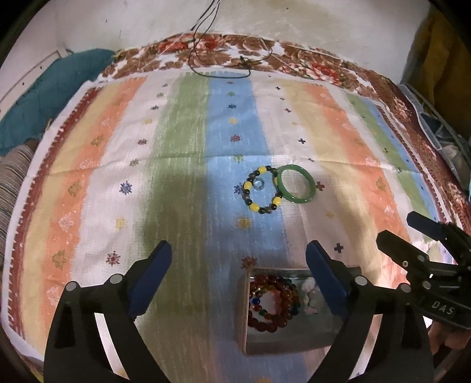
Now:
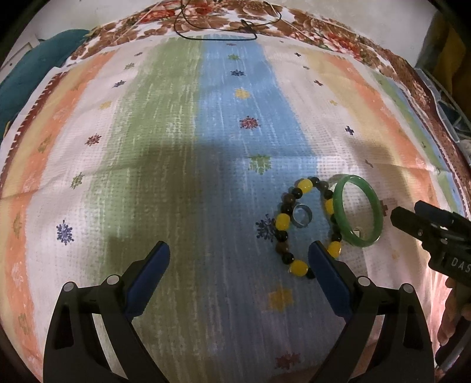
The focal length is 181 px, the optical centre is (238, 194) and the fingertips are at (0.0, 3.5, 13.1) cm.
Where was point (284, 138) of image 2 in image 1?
[254, 146]
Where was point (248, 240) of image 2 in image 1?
[229, 194]
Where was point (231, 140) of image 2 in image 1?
[224, 147]
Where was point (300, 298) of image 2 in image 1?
[256, 224]
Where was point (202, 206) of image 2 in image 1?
[207, 177]
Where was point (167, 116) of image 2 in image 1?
[189, 133]
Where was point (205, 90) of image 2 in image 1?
[211, 118]
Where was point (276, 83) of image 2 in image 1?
[256, 112]
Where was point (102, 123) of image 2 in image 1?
[147, 132]
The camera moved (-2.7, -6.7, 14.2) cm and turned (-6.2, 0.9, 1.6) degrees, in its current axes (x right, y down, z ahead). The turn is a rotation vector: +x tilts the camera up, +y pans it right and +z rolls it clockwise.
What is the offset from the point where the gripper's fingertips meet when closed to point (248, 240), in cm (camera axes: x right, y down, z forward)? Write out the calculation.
Match in image 1: (229, 194)
Lens distortion: small
With the camera's turn undone = (229, 194) rotated by (6.2, -0.9, -1.6) degrees = (226, 175)
Disparity in y = 175 − 240 = -65 px
Pixels from centre = 175 − 194 = -19 px
Depth = (focal length × move down − pixels from centre × move ahead) ÷ disparity = (181 × (-6.7) − (-19) × 14.2) ÷ (-65) = (-1212.7 − (-269.8)) ÷ (-65) = -942.9 ÷ (-65) = 14.5 cm
Right of the camera = (x − centre x) × depth ÷ focal length = (248 − 238) × 14.5 ÷ 181 = 0.8 cm
Down from the camera = (y − centre y) × depth ÷ focal length = (240 − 194) × 14.5 ÷ 181 = 3.7 cm
From the fingertips = (right, down, depth) − fingertips = (0.8, 3.7, 14.5) − (0.0, 3.5, 13.1) = (0.8, 0.2, 1.4) cm
Between the fingers? maybe
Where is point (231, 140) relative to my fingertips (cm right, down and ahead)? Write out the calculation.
Match in image 1: (224, 147)
Lens distortion: small
With the camera's turn undone = (224, 147) rotated by (6.2, -0.9, -1.6) degrees = (219, 126)
Disparity in y = 126 − 140 = -14 px
Pixels from centre = 126 − 194 = -68 px
Depth = (focal length × move down − pixels from centre × move ahead) ÷ disparity = (181 × (-6.7) − (-68) × 14.2) ÷ (-14) = (-1212.7 − (-965.6)) ÷ (-14) = -247.1 ÷ (-14) = 17.6 cm
Right of the camera ≈ -0.7 cm
Down from the camera ≈ -5.5 cm
From the fingertips = (right, down, depth) − fingertips = (-0.7, -5.5, 17.6) − (0.0, 3.5, 13.1) = (-0.7, -9.0, 4.5) cm
Between the fingers? no
